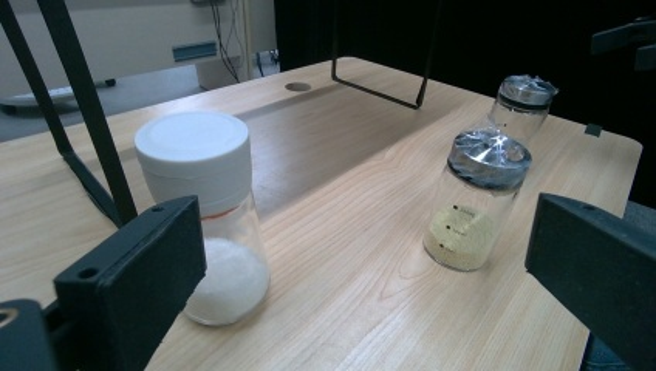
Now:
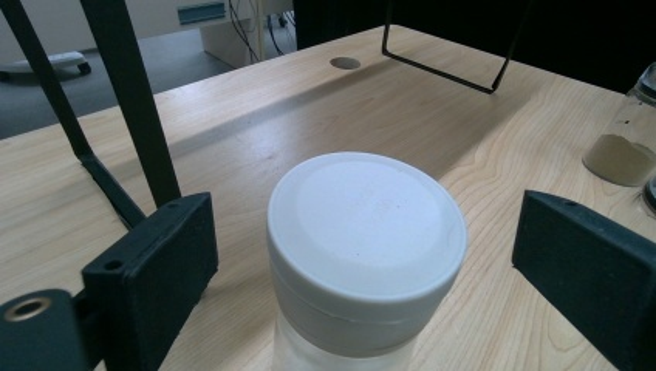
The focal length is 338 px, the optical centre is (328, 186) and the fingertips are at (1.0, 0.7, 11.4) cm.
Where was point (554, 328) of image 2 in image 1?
[405, 265]
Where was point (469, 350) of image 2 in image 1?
[333, 278]
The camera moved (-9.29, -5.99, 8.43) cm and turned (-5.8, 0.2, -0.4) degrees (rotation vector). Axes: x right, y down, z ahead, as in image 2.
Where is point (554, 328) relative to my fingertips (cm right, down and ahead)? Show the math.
Match in image 1: (405, 265)
Lens distortion: small
With the camera's turn undone = (405, 265) rotated by (5.8, -0.2, 0.4) degrees = (402, 230)
Shift in x = 402 - 554 = -152 px
Pixels from centre = 402 - 328 = 74 px
Depth = (focal length × move right - pixels from centre × move ahead) / shift = (338 × (-9.29) - 74 × 8.43) / (-152) = (-3140.02 - 623.82) / (-152) = -3763.84 / (-152) = 24.8 cm
Right of the camera ≈ 16.8 cm
Down from the camera ≈ 10.5 cm
From the fingertips = (right, down, depth) - fingertips = (16.8, 10.5, 24.8) - (1.0, 0.7, 11.4) = (15.8, 9.8, 13.4) cm
If I closed now, would that point be between the fingertips? no
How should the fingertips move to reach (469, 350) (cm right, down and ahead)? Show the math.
Match in image 1: (333, 278)
Lens distortion: small
With the camera's turn undone = (333, 278) rotated by (5.8, -0.2, 0.4) degrees = (331, 242)
Shift in x = 331 - 469 = -138 px
Pixels from centre = 331 - 328 = 3 px
Depth = (focal length × move right - pixels from centre × move ahead) / shift = (338 × (-9.29) - 3 × 8.43) / (-138) = (-3140.02 - 25.29) / (-138) = -3165.31 / (-138) = 22.9 cm
Right of the camera ≈ 9.7 cm
Down from the camera ≈ 11.3 cm
From the fingertips = (right, down, depth) - fingertips = (9.7, 11.3, 22.9) - (1.0, 0.7, 11.4) = (8.7, 10.6, 11.5) cm
If I closed now, would that point be between the fingertips? no
